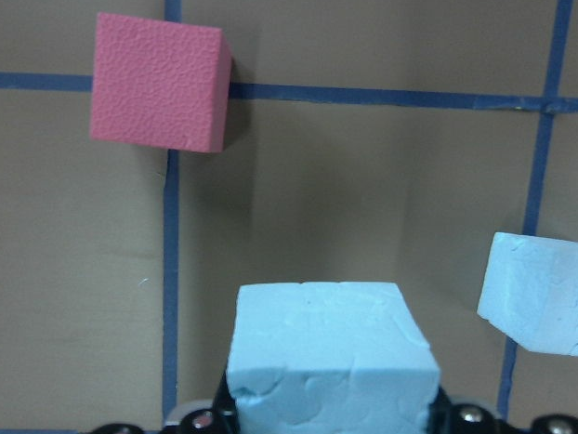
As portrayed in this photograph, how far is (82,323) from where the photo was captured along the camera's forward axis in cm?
28.8

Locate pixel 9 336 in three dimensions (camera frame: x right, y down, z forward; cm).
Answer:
(-18.7, 8.0, 28.7)

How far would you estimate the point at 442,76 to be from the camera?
10.86 inches

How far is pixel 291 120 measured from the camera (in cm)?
27.5

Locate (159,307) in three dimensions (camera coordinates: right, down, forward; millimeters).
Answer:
(-87, 61, 289)

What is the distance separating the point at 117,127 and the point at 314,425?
0.17m

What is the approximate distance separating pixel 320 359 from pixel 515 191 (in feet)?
0.77

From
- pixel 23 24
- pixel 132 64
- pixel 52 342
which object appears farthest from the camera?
pixel 52 342

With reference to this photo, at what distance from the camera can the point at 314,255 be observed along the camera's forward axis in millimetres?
289

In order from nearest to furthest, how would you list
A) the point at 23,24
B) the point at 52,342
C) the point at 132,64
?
the point at 132,64 → the point at 23,24 → the point at 52,342

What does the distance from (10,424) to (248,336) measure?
0.28 m

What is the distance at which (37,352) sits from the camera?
29.0 cm

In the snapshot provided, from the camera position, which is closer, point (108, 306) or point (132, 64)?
point (132, 64)

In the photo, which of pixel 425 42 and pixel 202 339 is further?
pixel 202 339

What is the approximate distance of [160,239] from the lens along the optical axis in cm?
28.2

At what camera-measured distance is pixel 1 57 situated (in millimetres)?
261

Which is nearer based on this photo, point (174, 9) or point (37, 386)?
point (174, 9)

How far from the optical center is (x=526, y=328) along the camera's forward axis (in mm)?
253

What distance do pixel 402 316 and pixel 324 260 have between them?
16.0 centimetres

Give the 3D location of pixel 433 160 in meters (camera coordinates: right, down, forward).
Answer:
(0.095, -0.037, 0.284)

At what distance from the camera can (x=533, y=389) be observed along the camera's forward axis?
1.029ft

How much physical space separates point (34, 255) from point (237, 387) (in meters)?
0.23

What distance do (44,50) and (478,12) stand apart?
269mm
